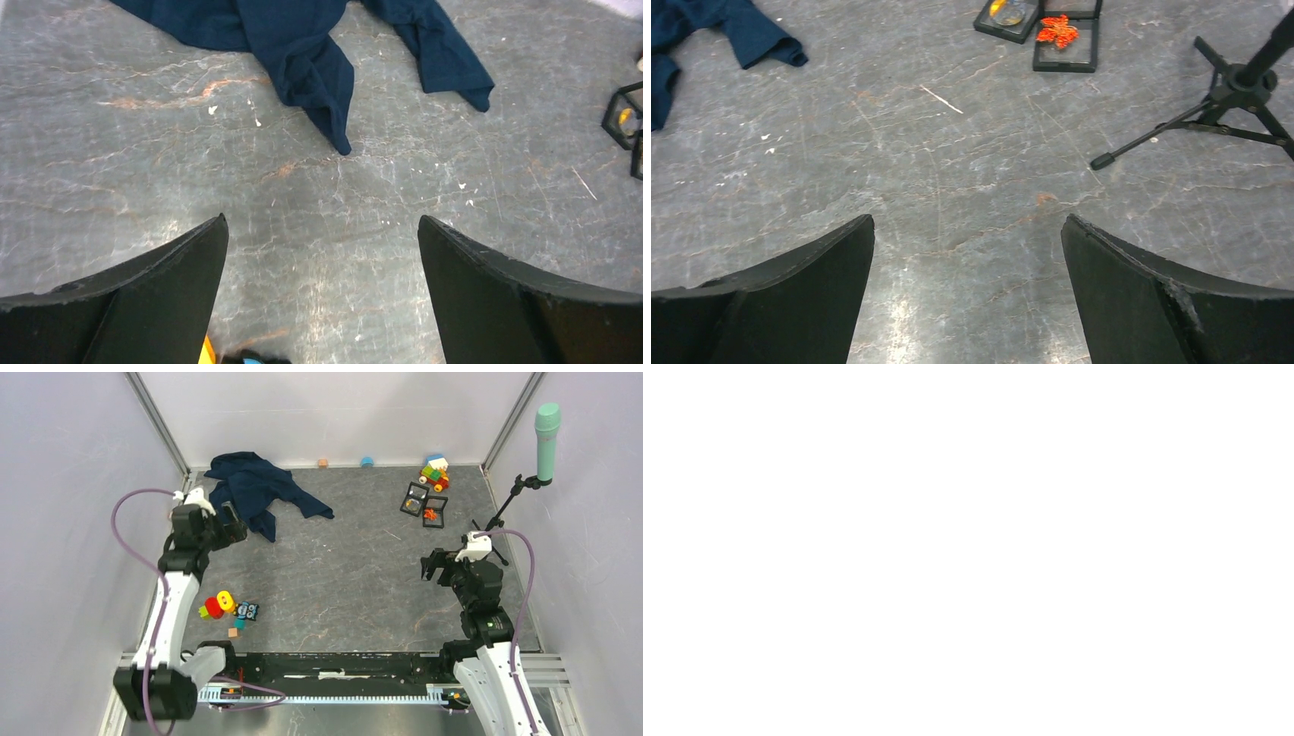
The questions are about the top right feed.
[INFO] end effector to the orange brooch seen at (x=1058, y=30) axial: 285 millimetres.
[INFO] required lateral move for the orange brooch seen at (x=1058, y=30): Right.
